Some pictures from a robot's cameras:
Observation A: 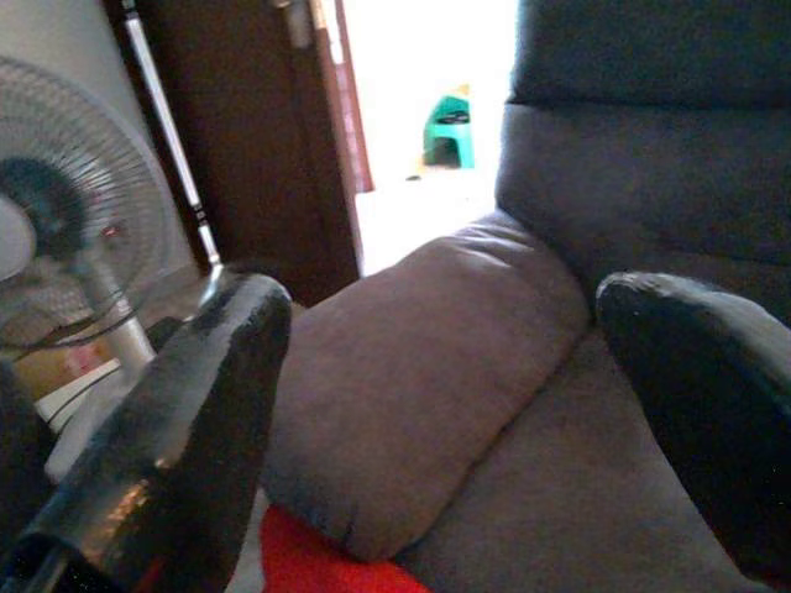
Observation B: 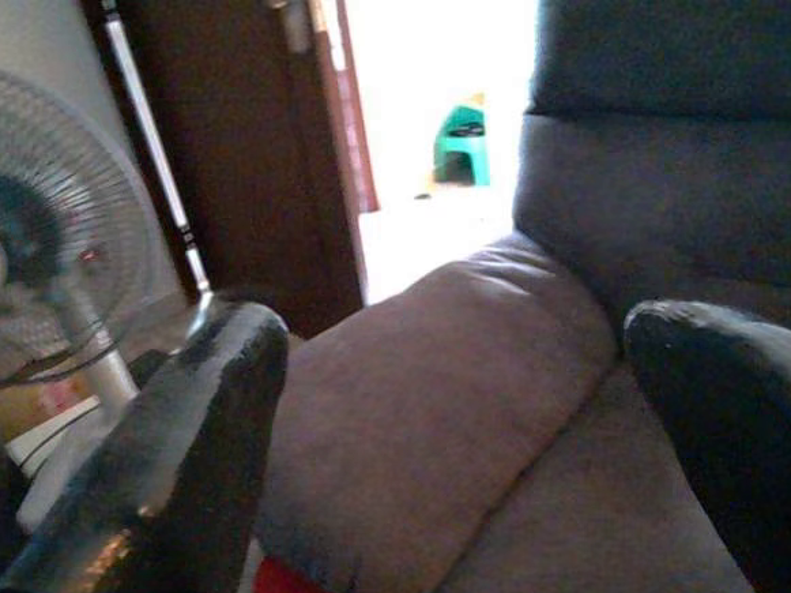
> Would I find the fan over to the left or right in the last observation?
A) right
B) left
B) left
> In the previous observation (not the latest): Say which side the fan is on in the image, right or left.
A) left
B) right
A) left
